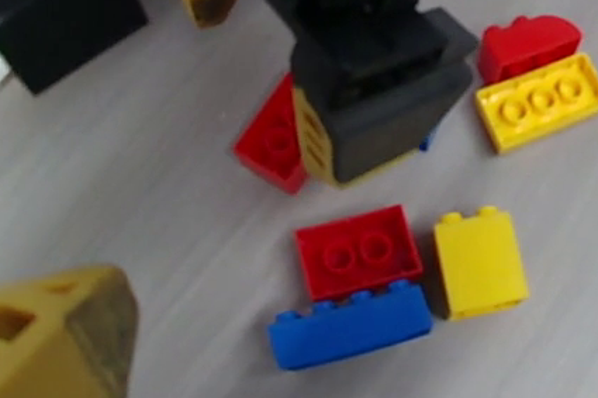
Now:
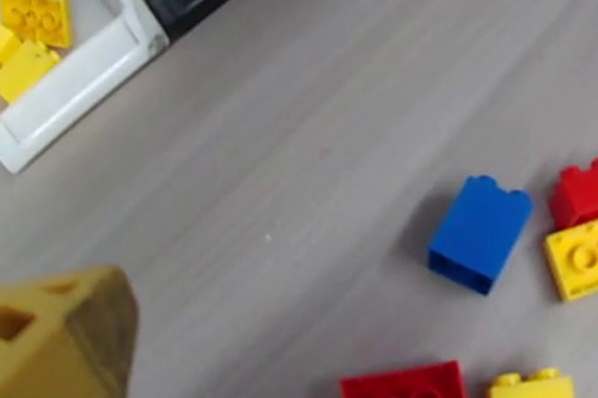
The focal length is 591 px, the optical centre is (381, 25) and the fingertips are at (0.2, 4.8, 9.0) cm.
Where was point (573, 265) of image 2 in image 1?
[504, 117]
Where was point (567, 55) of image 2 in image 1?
out of view
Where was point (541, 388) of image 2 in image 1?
[482, 225]
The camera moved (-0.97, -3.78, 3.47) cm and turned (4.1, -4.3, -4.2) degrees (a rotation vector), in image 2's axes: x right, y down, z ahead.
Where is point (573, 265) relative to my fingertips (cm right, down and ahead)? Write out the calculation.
In image 1: (504, 117)
Lens distortion: too large to triangulate
Estimated depth ≈ 23.5 cm
Right of the camera ≈ 8.5 cm
Down from the camera ≈ 10.7 cm
From the fingertips = (right, down, depth) - fingertips = (8.5, 10.7, 23.5) - (0.2, 4.8, 9.0) = (8.3, 5.9, 14.5) cm
If I closed now, would that point be between the fingertips? no
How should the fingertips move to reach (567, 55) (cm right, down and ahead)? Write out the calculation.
In image 1: out of view, so can't triangulate
Estimated depth ≈ 31.8 cm
Right of the camera ≈ 10.4 cm
Down from the camera ≈ 1.7 cm
From the fingertips = (right, down, depth) - fingertips = (10.4, 1.7, 31.8) - (0.2, 4.8, 9.0) = (10.2, -3.1, 22.8) cm
If I closed now, would that point be between the fingertips? no
